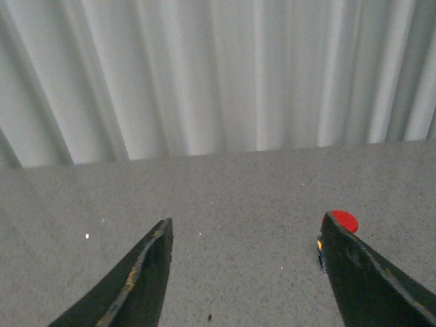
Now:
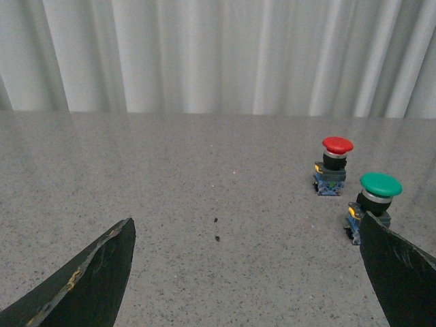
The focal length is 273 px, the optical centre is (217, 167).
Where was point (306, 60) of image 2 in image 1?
[309, 90]
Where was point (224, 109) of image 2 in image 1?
[227, 146]
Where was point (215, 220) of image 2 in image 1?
[209, 317]
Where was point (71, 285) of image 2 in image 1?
on the gripper
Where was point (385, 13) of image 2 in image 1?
[393, 33]
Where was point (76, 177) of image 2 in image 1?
[73, 257]
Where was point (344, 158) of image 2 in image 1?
hidden
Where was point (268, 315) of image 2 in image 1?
out of view
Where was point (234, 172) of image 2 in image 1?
[233, 240]
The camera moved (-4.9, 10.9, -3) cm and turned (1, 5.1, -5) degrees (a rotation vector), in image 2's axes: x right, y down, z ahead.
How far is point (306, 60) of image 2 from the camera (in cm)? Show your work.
Same point in image 1: (309, 90)
Lens distortion: small
Without the rotation = (309, 90) rotated by (-1, -5.1, 5) degrees = (288, 104)
Disparity in y = 104 - 60 = 44 px
Pixels from centre = 104 - 167 = -63 px
Depth = (focal length * move down - pixels from centre * move ahead) / disparity = (273 * 10.9 - (-63) * (-3)) / 44 = (2975.7 - 189) / 44 = 2786.7 / 44 = 63.3 cm
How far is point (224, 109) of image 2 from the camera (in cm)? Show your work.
Same point in image 1: (227, 146)
Lens distortion: small
Without the rotation = (227, 146) rotated by (-1, -5.1, 5) degrees = (204, 151)
Disparity in y = 151 - 109 = 42 px
Pixels from centre = 151 - 167 = -16 px
Depth = (focal length * move down - pixels from centre * move ahead) / disparity = (273 * 10.9 - (-16) * (-3)) / 42 = (2975.7 - 48) / 42 = 2927.7 / 42 = 69.7 cm
